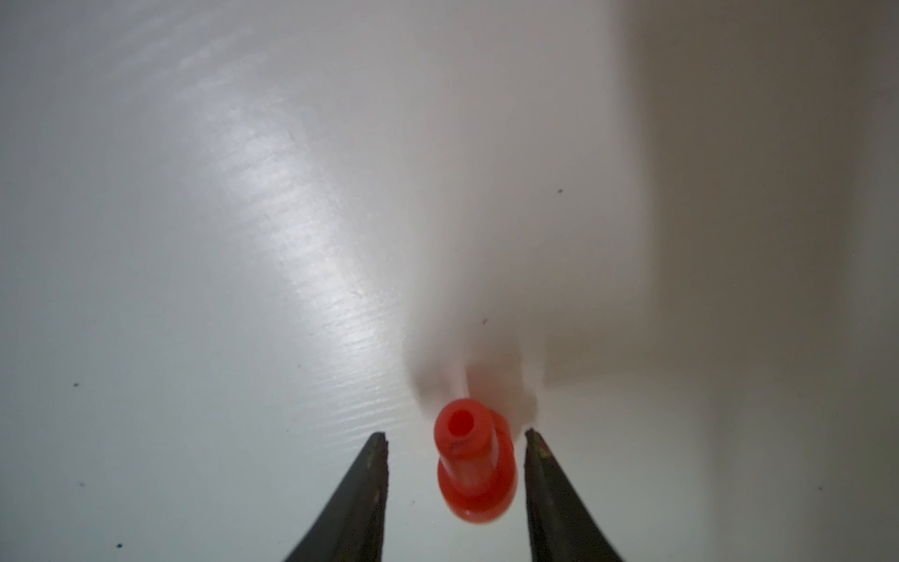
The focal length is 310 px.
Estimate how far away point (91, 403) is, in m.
0.107
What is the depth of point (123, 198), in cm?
8.1
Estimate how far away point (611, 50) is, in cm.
7.4
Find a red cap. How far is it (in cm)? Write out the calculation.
Location: (475, 467)
Edge pixels: (470, 399), (481, 522)
Apparent span = √((481 − 470)² + (522 − 399)²) = 123 px
Real span ≈ 3.6 cm
Depth = focal length × real span / apparent span = 310 × 3.6 / 123 = 9.1 cm
